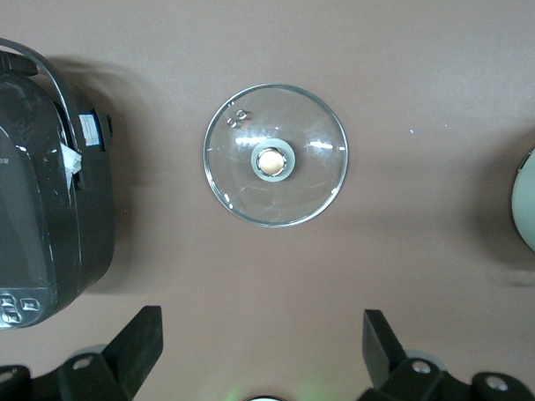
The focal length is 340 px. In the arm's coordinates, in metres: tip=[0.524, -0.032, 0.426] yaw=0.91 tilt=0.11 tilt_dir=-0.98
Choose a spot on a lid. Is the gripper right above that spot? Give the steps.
Lid: at (277, 151)
Spot straight below the gripper: (287, 186)
Offset right in the picture ≈ -0.013 m
Offset up in the picture ≈ 0.063 m
Picture right, in the arm's axes = (cos(yaw), sin(yaw)) = (cos(0.91), sin(0.91)) = (0.614, 0.790)
Picture up, in the arm's axes = (-sin(yaw), cos(yaw)) = (-0.790, 0.614)
Move = offset right × picture right + offset up × picture up = -0.013 × (0.614, 0.790) + 0.063 × (-0.790, 0.614) = (-0.058, 0.028) m
New position = tip + move = (0.524, -0.032) + (-0.058, 0.028) = (0.466, -0.004) m
Distance to move = √((-0.058)² + 0.028²) = 0.064 m
Lined up (within 0.02 m)? 0.064 ≥ 0.02, so no
